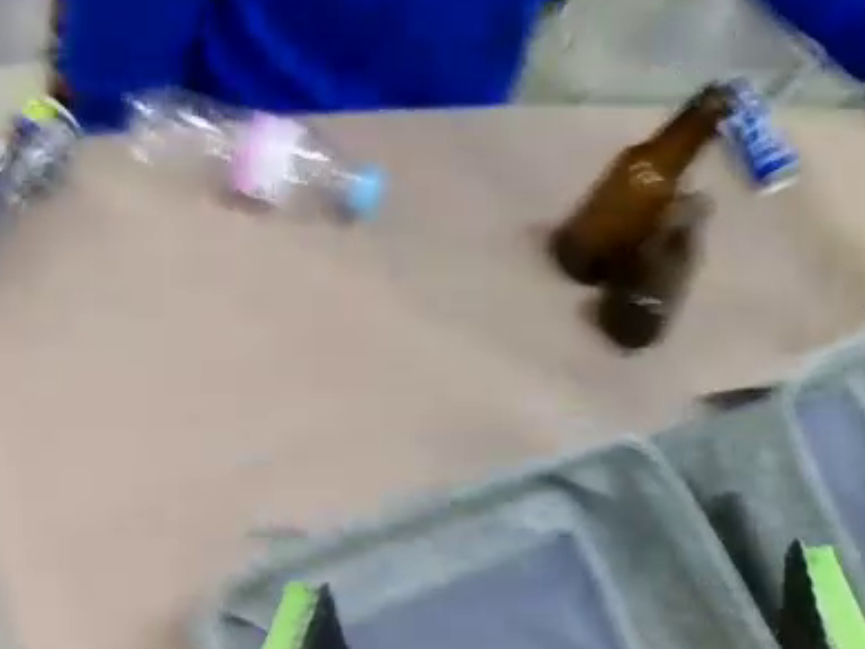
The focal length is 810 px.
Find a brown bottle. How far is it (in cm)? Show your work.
Position in the image: (623, 208)
Opposite edges: (619, 158), (670, 201)
Size in pixels = sqrt((670 - 619)**2 + (201 - 158)**2) = 67 px
Real size ~ 4.7 cm
Distance = focal length * real size / size in pixels = 810 * 4.7 / 67 = 56.8 cm
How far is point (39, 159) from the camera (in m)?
0.411
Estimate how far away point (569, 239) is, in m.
0.607
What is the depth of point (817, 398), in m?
0.674
